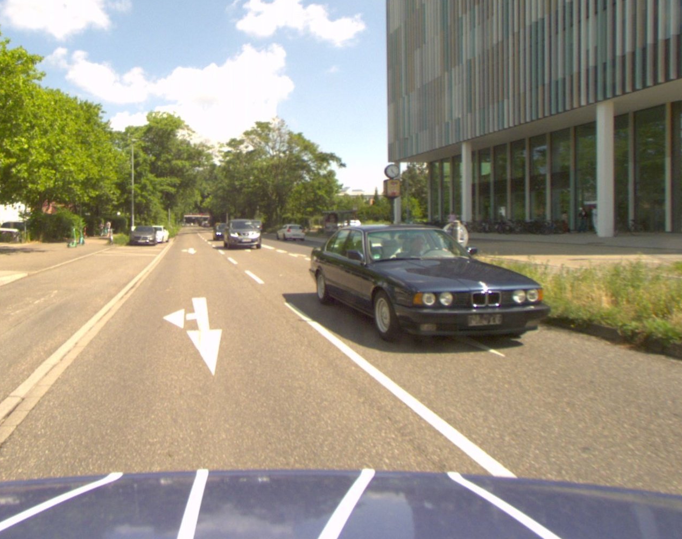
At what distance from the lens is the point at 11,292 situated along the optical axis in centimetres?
1017

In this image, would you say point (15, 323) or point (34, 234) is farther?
point (34, 234)

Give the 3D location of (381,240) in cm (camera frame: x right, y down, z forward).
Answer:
(64, -57, 992)

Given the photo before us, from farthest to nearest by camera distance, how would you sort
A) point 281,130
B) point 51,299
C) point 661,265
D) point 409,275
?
point 281,130, point 661,265, point 51,299, point 409,275

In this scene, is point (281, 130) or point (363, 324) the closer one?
point (363, 324)

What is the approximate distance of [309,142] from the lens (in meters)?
66.4

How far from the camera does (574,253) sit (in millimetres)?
24370

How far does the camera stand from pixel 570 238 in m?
34.6

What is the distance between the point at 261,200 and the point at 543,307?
65337mm

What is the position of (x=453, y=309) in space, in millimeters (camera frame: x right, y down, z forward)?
(1188, 442, 6386)

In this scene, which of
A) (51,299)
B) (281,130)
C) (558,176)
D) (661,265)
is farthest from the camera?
(281,130)

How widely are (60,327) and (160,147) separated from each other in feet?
176

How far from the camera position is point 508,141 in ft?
158

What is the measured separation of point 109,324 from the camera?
25.2 feet

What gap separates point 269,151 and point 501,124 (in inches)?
1339

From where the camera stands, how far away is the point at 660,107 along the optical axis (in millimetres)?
36473

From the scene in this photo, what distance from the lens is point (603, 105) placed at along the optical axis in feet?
111

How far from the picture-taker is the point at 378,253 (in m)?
9.83

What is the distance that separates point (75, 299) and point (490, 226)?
38.9 meters

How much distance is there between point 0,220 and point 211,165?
26.7m

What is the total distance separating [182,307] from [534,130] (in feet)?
129

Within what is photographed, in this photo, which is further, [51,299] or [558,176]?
[558,176]

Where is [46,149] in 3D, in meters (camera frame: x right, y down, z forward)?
(-14.20, -5.72, 20.68)
